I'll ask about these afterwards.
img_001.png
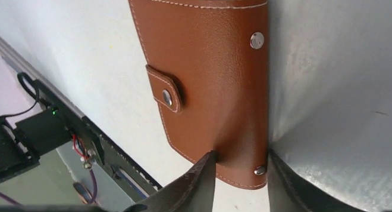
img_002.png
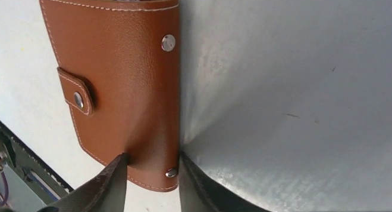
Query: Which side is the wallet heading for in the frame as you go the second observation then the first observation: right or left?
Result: right
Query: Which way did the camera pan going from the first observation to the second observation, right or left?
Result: right
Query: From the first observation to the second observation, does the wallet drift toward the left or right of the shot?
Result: left
